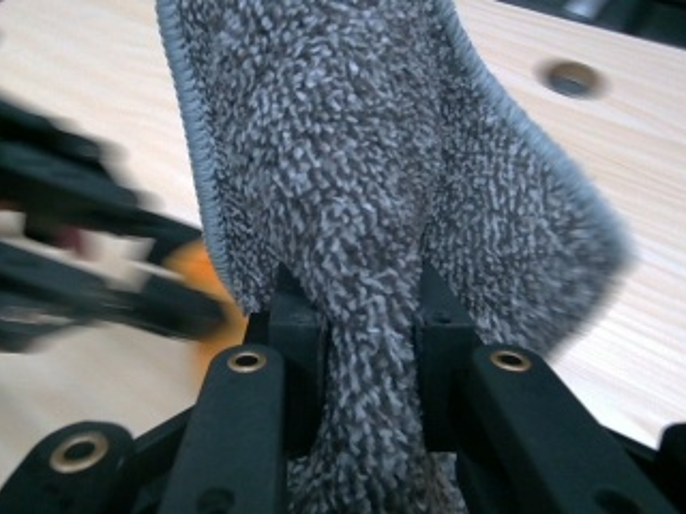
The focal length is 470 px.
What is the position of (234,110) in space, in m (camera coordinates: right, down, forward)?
(-0.021, -0.029, 0.090)

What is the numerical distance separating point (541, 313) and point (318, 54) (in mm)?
86

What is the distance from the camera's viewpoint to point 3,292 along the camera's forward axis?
0.13m

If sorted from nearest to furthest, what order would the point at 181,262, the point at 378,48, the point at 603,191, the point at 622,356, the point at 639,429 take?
the point at 378,48 → the point at 181,262 → the point at 639,429 → the point at 622,356 → the point at 603,191

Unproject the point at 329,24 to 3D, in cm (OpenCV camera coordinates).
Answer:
(-0.3, -4.4, 8.7)

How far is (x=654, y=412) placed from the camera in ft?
0.82

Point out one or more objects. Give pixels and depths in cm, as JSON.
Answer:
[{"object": "grey cloth", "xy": [371, 170], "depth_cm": 8.4}]

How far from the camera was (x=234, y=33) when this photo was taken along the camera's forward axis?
0.292 feet

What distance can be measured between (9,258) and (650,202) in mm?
366

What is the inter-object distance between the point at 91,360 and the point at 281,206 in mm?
227

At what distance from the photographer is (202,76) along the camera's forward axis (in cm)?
9.3

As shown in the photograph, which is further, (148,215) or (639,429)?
(639,429)

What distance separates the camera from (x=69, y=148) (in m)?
0.15

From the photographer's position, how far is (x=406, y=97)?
0.09m

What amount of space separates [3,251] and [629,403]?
0.942ft

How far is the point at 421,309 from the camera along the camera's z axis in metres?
0.08

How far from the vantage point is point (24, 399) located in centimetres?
24.3

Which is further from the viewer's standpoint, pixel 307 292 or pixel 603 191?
pixel 603 191
